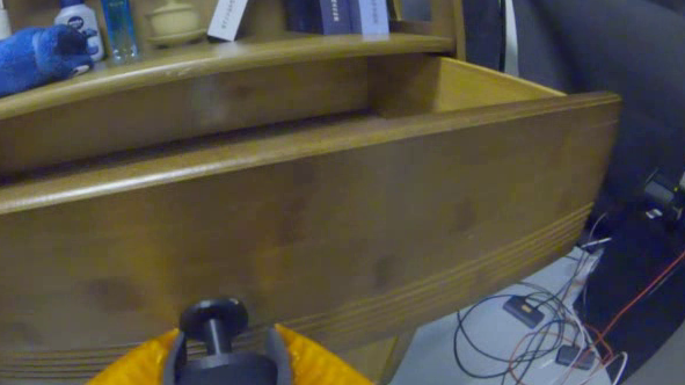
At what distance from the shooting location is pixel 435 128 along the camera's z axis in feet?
0.480

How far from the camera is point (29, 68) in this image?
219 mm

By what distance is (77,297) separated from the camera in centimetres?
11.8

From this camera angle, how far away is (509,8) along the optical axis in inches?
35.89

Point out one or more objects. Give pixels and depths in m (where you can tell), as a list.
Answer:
- drawer [220,231]: 0.129 m
- shelf [172,64]: 0.239 m
- clear blue bottle [116,17]

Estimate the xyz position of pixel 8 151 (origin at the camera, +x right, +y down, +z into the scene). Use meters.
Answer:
(-0.365, -0.055, 0.301)

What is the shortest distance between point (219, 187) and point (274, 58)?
18.1 cm

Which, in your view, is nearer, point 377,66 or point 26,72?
point 26,72

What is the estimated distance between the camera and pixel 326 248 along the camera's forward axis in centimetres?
15.0

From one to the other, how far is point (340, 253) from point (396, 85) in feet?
0.990

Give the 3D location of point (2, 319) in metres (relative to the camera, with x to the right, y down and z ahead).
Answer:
(-0.142, 0.068, 0.108)

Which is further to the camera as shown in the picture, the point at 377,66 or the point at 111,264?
the point at 377,66

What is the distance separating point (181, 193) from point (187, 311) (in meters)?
0.060

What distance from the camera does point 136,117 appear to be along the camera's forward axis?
0.356 meters

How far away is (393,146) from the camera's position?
0.141 metres

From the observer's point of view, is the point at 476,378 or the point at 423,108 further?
the point at 476,378

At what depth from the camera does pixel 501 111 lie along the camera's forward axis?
160mm

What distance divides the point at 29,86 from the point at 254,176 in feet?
0.889
